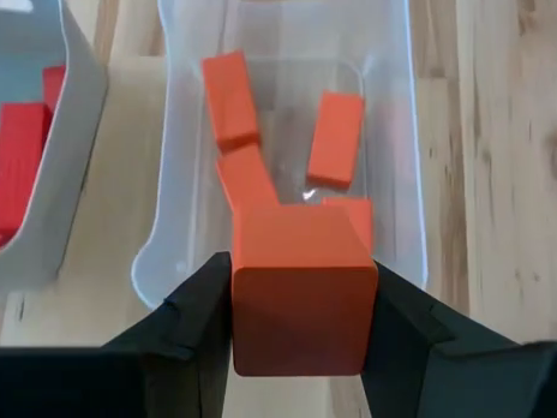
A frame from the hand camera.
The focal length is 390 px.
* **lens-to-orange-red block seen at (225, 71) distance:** 26.0 centimeters.
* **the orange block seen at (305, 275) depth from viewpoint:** 8.0 centimeters.
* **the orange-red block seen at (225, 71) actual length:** 6.5 centimeters.
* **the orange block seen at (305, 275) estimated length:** 4.2 centimeters.
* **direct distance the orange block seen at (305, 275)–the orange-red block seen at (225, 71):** 21.1 centimeters.
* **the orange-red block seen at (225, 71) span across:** 2.9 centimeters.
